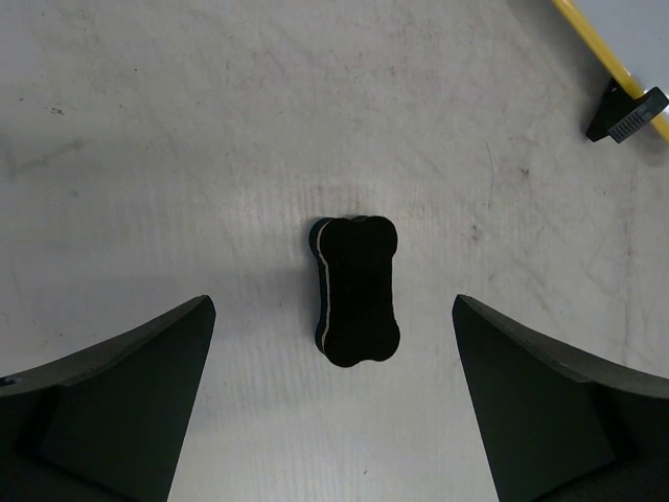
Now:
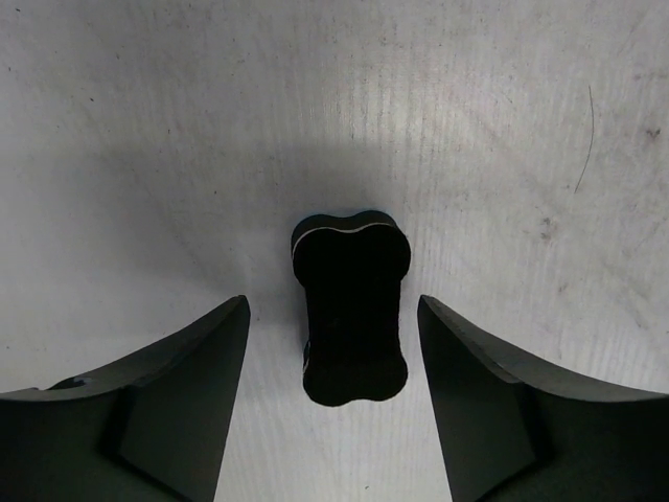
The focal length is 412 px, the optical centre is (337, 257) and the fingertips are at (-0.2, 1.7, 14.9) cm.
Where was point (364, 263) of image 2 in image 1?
[368, 244]
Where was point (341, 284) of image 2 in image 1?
[353, 260]
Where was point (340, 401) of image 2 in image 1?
[350, 362]
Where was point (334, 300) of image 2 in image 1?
[348, 273]
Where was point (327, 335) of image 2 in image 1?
[343, 301]
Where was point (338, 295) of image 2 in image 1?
[350, 268]
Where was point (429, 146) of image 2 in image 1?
[397, 174]
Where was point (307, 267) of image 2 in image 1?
[329, 247]
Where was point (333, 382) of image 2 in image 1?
[346, 344]
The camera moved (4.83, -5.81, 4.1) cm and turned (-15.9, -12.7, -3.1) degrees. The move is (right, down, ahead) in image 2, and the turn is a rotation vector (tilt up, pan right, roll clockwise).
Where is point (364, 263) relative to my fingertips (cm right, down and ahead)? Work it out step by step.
In image 1: (368, 244)
Lens distortion: small
Without the rotation = (368, 244) rotated by (15.9, 12.7, 3.1) degrees = (472, 126)
Disparity in y = 126 − 263 = -137 px
Pixels from centre = 126 − 257 = -131 px
Depth = (focal length × move down − pixels from centre × move ahead) / disparity = (412 × (-5.81) − (-131) × 4.1) / (-137) = (-2393.72 − (-537.1)) / (-137) = -1856.62 / (-137) = 13.6 cm
Right of the camera = (x − centre x) × depth / focal length = (364 − 337) × 13.6 / 412 = 0.9 cm
Down from the camera = (y − centre y) × depth / focal length = (263 − 257) × 13.6 / 412 = 0.2 cm
Offset = (right, down, depth) − fingertips = (0.9, 0.2, 13.6) − (-0.2, 1.7, 14.9) = (1.1, -1.5, -1.3) cm
Would the fingertips close on that exact spot? no
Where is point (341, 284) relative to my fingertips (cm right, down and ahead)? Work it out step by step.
In image 1: (353, 260)
Lens distortion: small
Without the rotation = (353, 260) rotated by (15.9, 12.7, 3.1) degrees = (453, 144)
Disparity in y = 144 − 284 = -140 px
Pixels from centre = 144 − 257 = -113 px
Depth = (focal length × move down − pixels from centre × move ahead) / disparity = (412 × (-5.81) − (-113) × 4.1) / (-140) = (-2393.72 − (-463.3)) / (-140) = -1930.42 / (-140) = 13.8 cm
Right of the camera = (x − centre x) × depth / focal length = (341 − 337) × 13.8 / 412 = 0.1 cm
Down from the camera = (y − centre y) × depth / focal length = (284 − 257) × 13.8 / 412 = 0.9 cm
Offset = (right, down, depth) − fingertips = (0.1, 0.9, 13.8) − (-0.2, 1.7, 14.9) = (0.3, -0.8, -1.1) cm
Would the fingertips close on that exact spot? maybe
